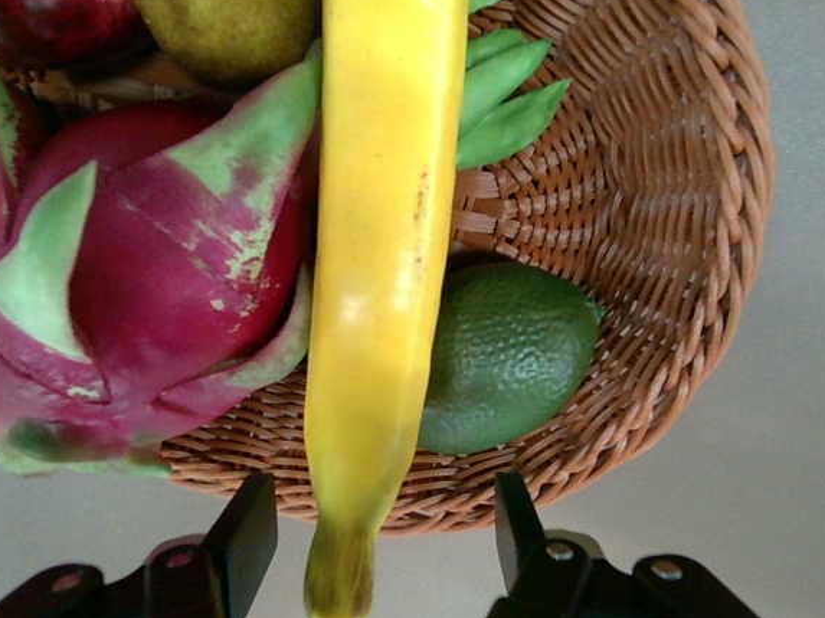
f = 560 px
[INFO] wrist cam up-down from the gripper axis to the banana near (383, 234): 3.0 inches up
[INFO] the banana near (383, 234) distance to camera: 6.0 inches
